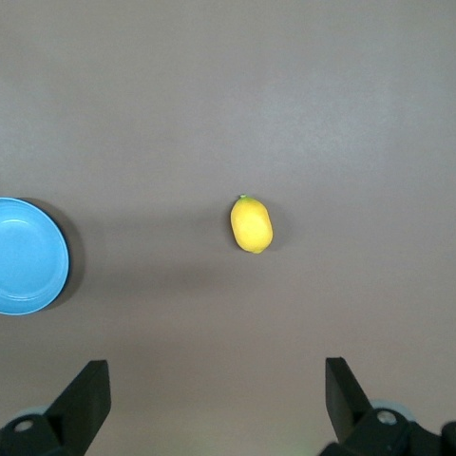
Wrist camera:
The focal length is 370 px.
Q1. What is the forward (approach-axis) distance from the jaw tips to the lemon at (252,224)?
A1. About 38.5 cm.

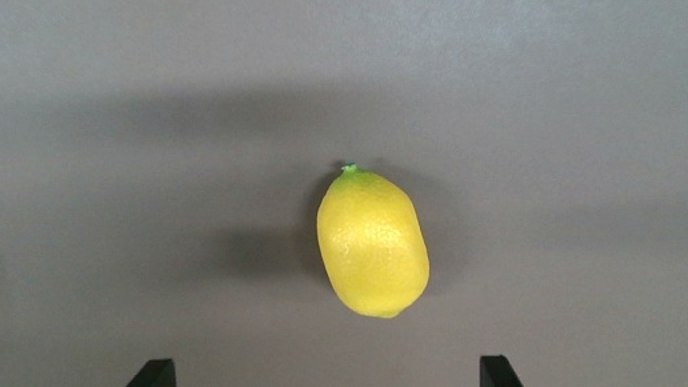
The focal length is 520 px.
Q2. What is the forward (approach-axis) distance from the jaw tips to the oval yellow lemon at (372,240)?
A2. About 11.3 cm.

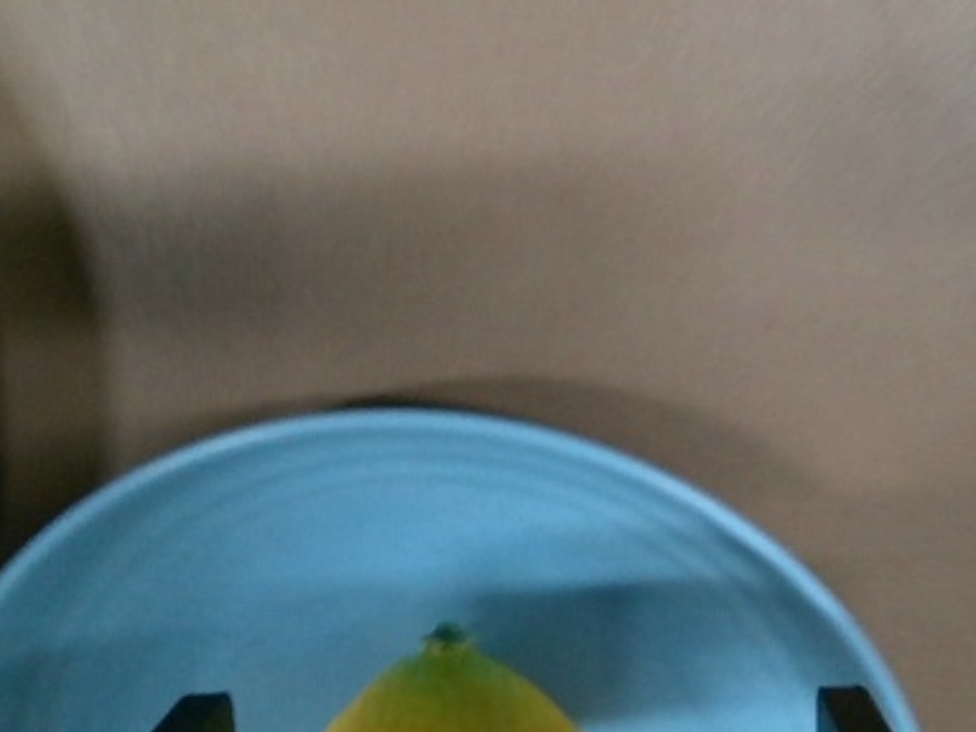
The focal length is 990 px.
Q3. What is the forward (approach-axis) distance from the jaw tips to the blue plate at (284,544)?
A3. About 2.9 cm.

